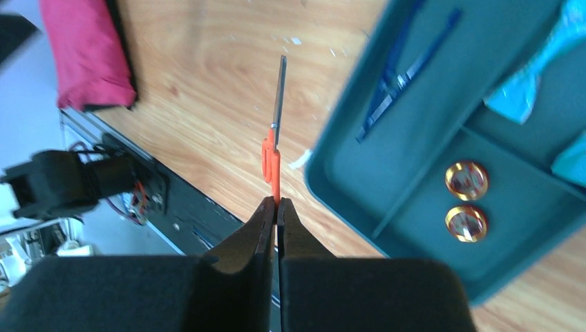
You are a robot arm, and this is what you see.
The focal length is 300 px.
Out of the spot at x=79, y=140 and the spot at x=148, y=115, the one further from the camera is the spot at x=79, y=140.
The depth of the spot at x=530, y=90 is 6.5 in.
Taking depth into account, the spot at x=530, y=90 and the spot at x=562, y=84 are 0.7 in apart.
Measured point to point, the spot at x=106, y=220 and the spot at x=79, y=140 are 6.9 in apart.
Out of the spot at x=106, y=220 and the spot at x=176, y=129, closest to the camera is the spot at x=176, y=129.
